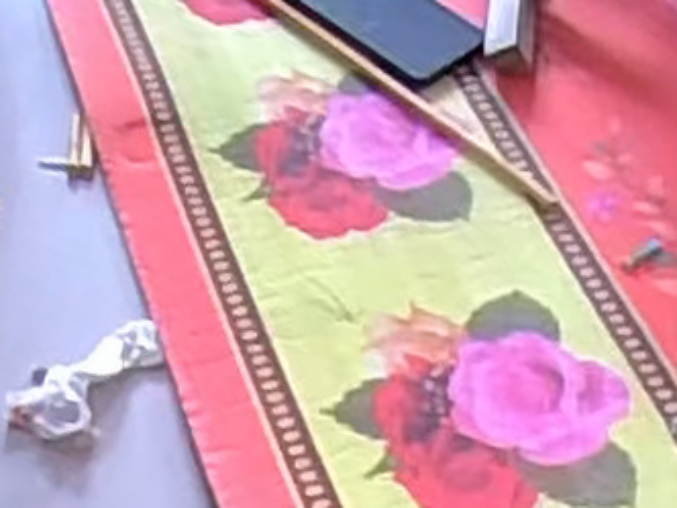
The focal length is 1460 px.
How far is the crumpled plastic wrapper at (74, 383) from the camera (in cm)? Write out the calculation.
Edge pixels: (8, 423), (162, 343)
Actual size ≈ 10.3 cm
Size in the image = sqrt((162 - 8)^2 + (423 - 343)^2) = 174 px
Depth = focal length * actual size / size in the image = 1460 * 10.3 / 174 = 86.4 cm
